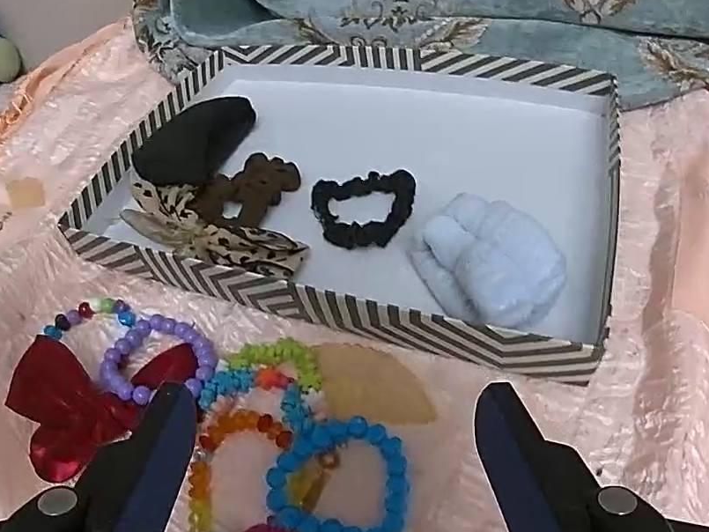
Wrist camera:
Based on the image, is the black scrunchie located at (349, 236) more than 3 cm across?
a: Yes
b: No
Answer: a
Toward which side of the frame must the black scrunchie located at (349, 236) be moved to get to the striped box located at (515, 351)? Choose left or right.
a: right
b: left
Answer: a
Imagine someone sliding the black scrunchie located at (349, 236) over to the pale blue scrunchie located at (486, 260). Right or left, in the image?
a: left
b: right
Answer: b
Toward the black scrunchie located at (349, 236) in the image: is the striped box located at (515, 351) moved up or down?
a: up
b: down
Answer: a
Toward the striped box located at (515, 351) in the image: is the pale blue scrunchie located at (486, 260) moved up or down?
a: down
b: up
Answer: a
